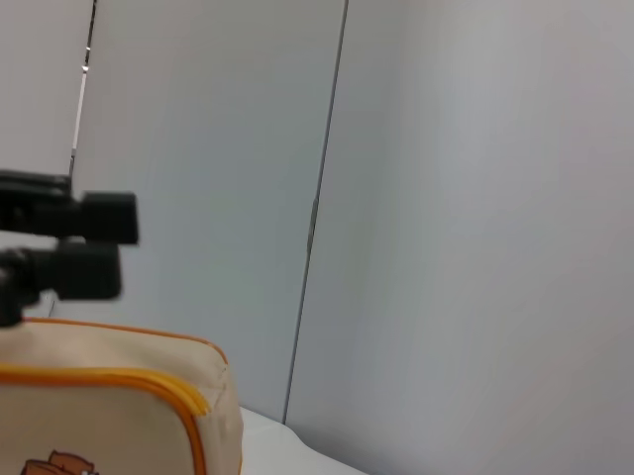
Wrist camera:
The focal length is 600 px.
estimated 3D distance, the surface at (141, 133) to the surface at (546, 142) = 48 cm.
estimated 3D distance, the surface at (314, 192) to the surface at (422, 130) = 12 cm.
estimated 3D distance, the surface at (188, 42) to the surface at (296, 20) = 16 cm.
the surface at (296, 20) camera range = 58 cm.
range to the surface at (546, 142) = 44 cm.
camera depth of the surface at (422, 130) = 50 cm.
